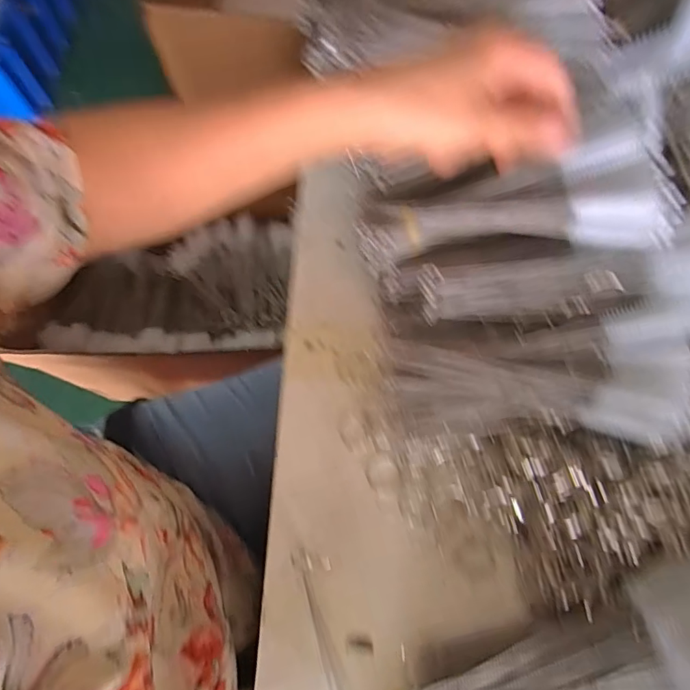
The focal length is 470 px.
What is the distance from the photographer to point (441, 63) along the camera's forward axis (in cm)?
23.3

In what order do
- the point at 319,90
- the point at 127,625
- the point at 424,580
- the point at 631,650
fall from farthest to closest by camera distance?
1. the point at 424,580
2. the point at 631,650
3. the point at 319,90
4. the point at 127,625

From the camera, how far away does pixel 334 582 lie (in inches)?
12.63

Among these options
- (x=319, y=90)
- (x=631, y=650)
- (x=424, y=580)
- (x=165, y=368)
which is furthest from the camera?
(x=165, y=368)

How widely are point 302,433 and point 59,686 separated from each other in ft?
0.657

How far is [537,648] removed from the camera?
28.3cm

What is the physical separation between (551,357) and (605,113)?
0.213m

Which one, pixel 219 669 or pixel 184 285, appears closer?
pixel 219 669

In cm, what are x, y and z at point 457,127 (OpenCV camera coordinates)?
(6.0, -11.7, 25.4)

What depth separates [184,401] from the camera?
1.504 ft

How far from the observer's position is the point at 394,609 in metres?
0.317

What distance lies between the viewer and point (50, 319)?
2.526ft

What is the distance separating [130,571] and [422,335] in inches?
9.19

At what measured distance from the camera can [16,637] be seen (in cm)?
17.0

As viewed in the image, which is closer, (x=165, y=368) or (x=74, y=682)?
(x=74, y=682)

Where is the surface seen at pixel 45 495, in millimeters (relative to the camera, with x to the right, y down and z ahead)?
(-130, 65, 200)

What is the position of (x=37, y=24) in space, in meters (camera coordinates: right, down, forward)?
(-0.809, -0.842, 1.219)

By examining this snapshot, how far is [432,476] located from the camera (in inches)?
13.28

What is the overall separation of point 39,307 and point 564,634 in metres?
0.827

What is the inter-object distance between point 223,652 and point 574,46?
509 millimetres

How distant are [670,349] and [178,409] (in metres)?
0.405

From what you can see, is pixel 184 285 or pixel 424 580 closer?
pixel 424 580

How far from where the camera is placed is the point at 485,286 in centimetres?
33.9
